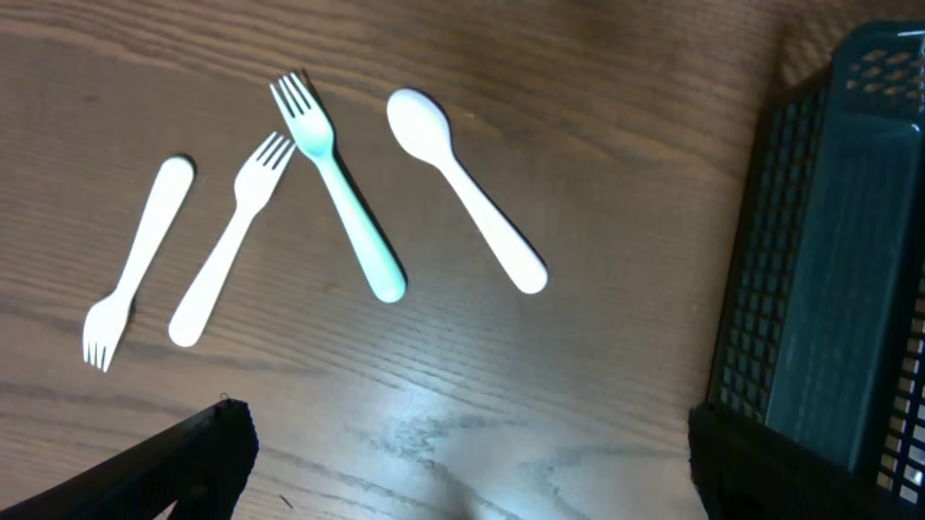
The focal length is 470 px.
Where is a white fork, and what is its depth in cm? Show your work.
Location: (262, 171)
Edge pixels: (175, 343), (278, 136)
Apparent size = sqrt((278 - 175)^2 + (343 - 136)^2) = 231 px
True size: about 16.0 cm
Distance = focal length * true size / apparent size = 470 * 16.0 / 231 = 32.6 cm
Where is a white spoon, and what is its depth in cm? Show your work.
Location: (419, 123)
Edge pixels: (396, 91), (531, 293)
Apparent size = sqrt((531 - 396)^2 + (293 - 91)^2) = 243 px
True size: about 15.9 cm
Distance = focal length * true size / apparent size = 470 * 15.9 / 243 = 30.8 cm
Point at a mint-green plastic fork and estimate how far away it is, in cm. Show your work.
Location: (299, 107)
Edge pixels: (284, 75), (397, 300)
Apparent size = sqrt((397 - 284)^2 + (300 - 75)^2) = 252 px
True size: about 16.7 cm
Distance = focal length * true size / apparent size = 470 * 16.7 / 252 = 31.1 cm
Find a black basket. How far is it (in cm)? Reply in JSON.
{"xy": [817, 363], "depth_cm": 30.3}
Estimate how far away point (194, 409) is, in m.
0.33
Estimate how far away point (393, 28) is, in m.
0.31
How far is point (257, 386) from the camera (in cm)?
32.5
